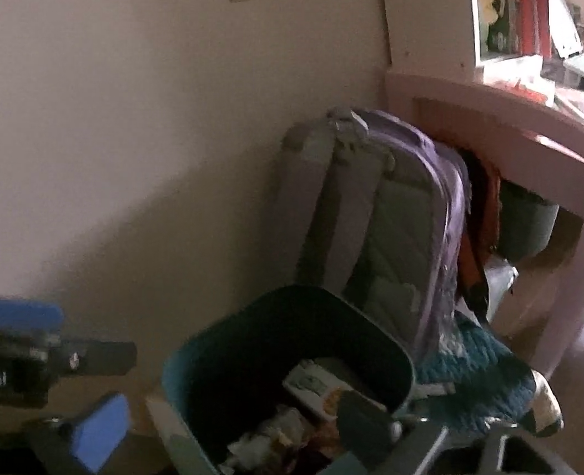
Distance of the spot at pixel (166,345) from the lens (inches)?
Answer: I'd say 28.5in.
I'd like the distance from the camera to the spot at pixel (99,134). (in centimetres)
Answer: Approximately 50.8cm.
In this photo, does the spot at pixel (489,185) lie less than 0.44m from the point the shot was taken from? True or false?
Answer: False
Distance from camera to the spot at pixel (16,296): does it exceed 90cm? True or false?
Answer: False
